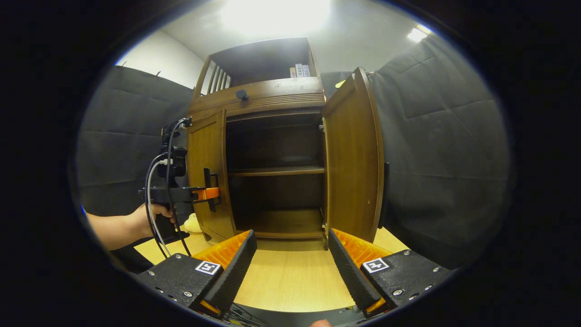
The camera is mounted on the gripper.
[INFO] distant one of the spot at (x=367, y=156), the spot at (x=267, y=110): spot at (x=267, y=110)
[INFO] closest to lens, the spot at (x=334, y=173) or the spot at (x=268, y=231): spot at (x=334, y=173)
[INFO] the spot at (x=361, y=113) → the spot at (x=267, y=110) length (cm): 33.8
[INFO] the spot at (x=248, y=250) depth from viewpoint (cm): 11.4
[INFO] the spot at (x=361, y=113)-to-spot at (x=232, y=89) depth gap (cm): 24.9
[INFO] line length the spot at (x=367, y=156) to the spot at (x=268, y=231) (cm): 51.3
